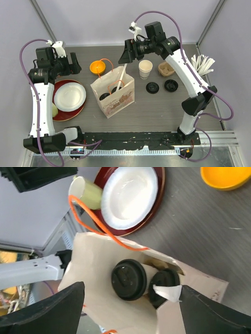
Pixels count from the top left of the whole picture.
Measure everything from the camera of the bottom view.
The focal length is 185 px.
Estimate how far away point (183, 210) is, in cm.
48.8
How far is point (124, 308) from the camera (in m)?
0.348
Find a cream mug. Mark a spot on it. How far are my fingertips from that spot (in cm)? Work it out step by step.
Where the fingertips would meet: pixel (130, 288), depth ≈ 14.9 cm
Cream mug: pixel (84, 192), depth ≈ 55.8 cm
Forward = object depth − fingertip depth = 55.8 − 14.9 = 40.9 cm
Right of the fingertips ≈ -14.9 cm
Down from the fingertips ≈ -24.3 cm
Total distance = √(forward² + right² + down²) = √(40.9² + (-14.9)² + (-24.3)²) = 49.9 cm
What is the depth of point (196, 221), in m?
0.464
